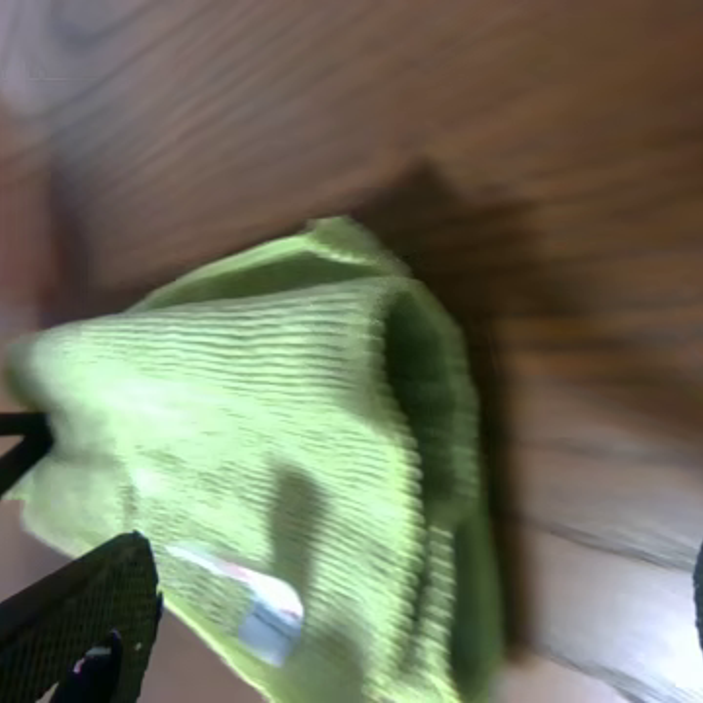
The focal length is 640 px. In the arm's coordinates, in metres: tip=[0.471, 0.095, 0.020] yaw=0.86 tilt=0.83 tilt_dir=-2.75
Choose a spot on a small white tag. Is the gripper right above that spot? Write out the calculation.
Small white tag: pixel (272, 625)
Going straight down, the gripper lands at: (537, 527)
Gap right in the picture ≈ -0.065 m
Gap up in the picture ≈ -0.038 m
Picture right, in the arm's axes = (cos(yaw), sin(yaw)) = (cos(0.86), sin(0.86)) = (0.652, 0.758)
Picture up, in the arm's axes = (-sin(yaw), cos(yaw)) = (-0.758, 0.652)
Move = gap right × picture right + gap up × picture up = -0.065 × (0.652, 0.758) + (-0.038) × (-0.758, 0.652) = (-0.014, -0.074) m
Goal = tip + move = (0.471, 0.095) + (-0.014, -0.074) = (0.457, 0.021) m
Distance to move = √((-0.014)² + (-0.074)²) = 0.075 m
Lined up (within 0.02 m)? 0.075 ≥ 0.02, so no
